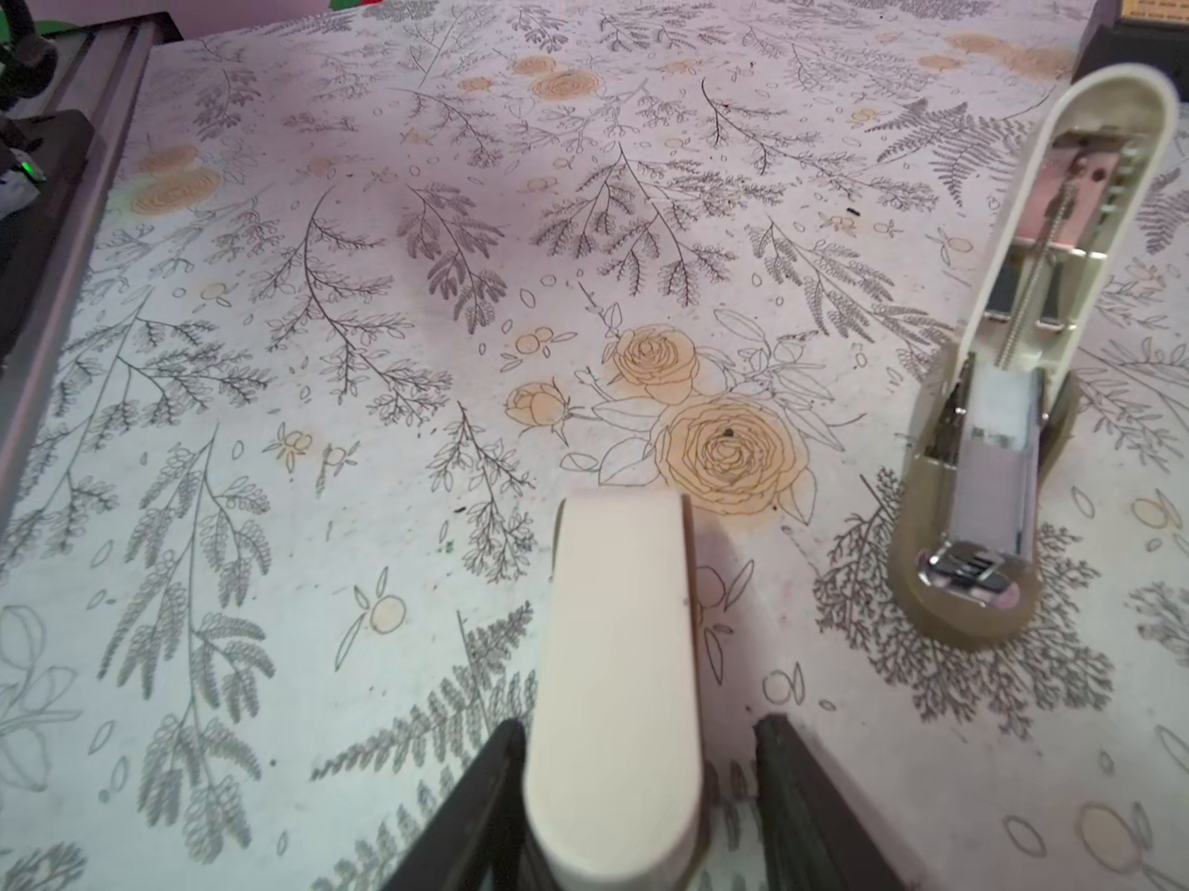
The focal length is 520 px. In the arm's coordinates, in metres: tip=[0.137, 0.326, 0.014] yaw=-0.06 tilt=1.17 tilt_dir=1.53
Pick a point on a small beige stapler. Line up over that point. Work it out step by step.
Small beige stapler: pixel (1017, 361)
Spot straight below the gripper: (636, 759)
Gap right in the image: about 0.092 m
Gap up in the image: about 0.072 m
Image right, in the arm's axes = (cos(yaw), sin(yaw)) = (cos(-0.06), sin(-0.06)) = (0.998, -0.060)
Image up, in the arm's axes = (-sin(yaw), cos(yaw)) = (0.060, 0.998)
Move = gap right * image right + gap up * image up = 0.092 * (0.998, -0.060) + 0.072 * (0.060, 0.998) = (0.096, 0.066) m
Target = tip + move = (0.137, 0.326) + (0.096, 0.066) = (0.233, 0.392) m
Length of the move = sqrt(0.096^2 + 0.066^2) = 0.116 m
Lined up before the move (within 0.02 m)? 0.116 >= 0.02, so no
